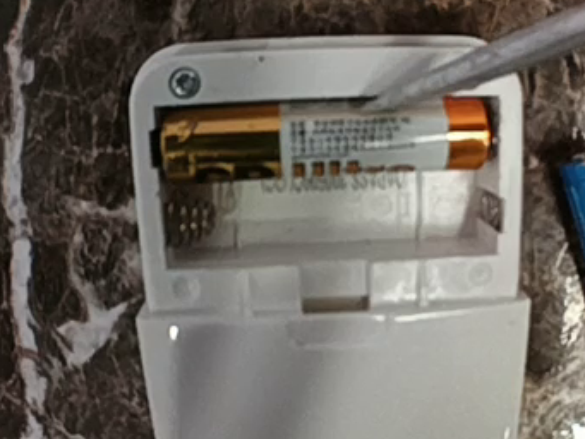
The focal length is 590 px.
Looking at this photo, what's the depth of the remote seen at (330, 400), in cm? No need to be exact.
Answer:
roughly 8 cm
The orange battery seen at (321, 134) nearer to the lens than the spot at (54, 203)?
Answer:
yes
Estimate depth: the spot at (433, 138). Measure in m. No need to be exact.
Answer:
roughly 0.07 m
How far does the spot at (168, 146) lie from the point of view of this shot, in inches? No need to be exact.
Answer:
roughly 3 in
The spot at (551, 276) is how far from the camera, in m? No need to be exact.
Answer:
roughly 0.09 m
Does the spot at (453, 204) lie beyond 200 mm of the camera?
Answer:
no
